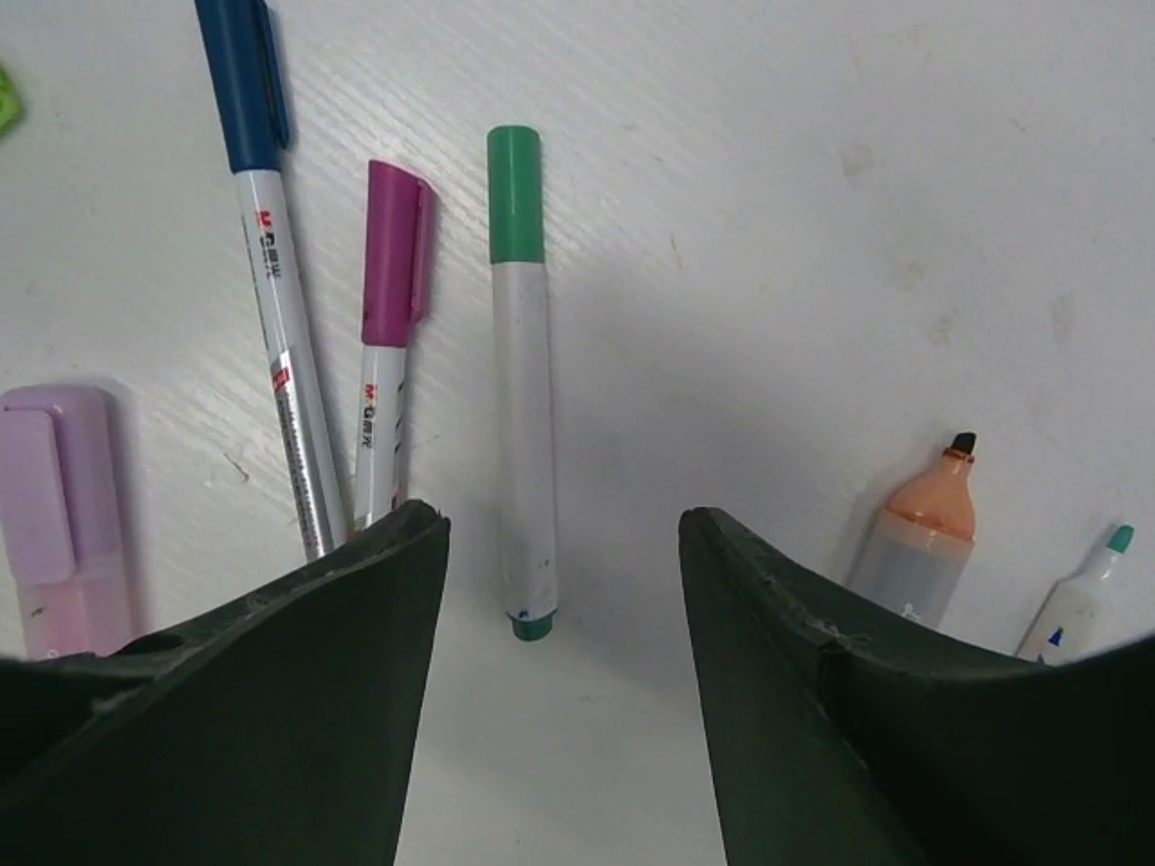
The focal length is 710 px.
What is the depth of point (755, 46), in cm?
16.5
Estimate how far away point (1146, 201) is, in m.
0.173
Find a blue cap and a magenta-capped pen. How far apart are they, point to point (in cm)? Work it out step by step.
Blue cap: pixel (262, 125), depth ~ 15.7 cm
Magenta-capped pen: pixel (399, 221), depth ~ 15.9 cm
Difference in the image plane ~ 3.7 cm
Depth difference = 15.9 - 15.7 = 0.2 cm
Straight-line distance = sqrt(difference in the image plane**2 + depth difference**2) = sqrt(3.7**2 + 0.2**2) = 3.7 cm
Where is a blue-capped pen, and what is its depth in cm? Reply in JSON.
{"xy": [249, 157], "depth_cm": 15.6}
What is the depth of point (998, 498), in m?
0.183
